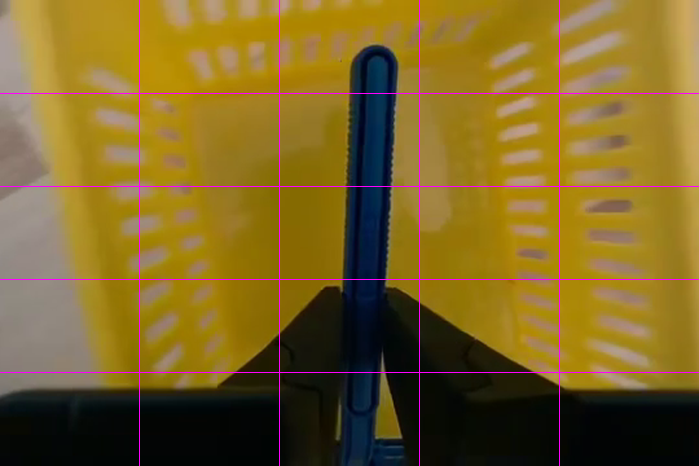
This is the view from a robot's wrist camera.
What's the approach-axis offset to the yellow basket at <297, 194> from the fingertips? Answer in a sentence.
I'd say 1.0 in.
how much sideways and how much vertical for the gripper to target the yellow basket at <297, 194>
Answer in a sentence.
You'd go 0.7 in to the left and 1.0 in up.
